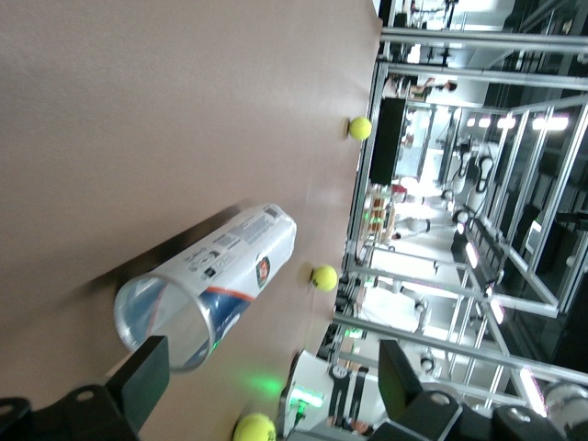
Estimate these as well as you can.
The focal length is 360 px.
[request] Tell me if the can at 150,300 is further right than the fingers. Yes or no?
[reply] no
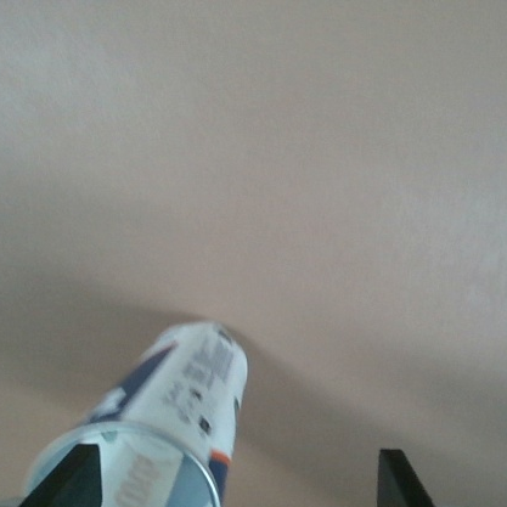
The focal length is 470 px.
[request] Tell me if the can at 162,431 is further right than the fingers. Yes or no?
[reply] no
